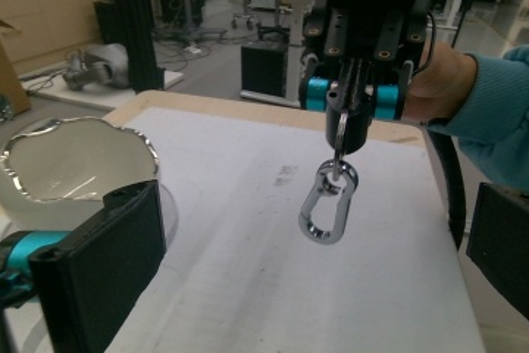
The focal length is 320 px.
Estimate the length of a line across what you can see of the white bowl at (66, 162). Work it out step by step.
Real span ≈ 12.9 cm
Opposite edges: (3, 207), (128, 130)
Span in the image = √((128 - 3)² + (207 - 130)²) = 147 px
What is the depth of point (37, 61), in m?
2.358
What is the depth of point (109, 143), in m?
0.343
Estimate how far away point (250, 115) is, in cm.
63.2
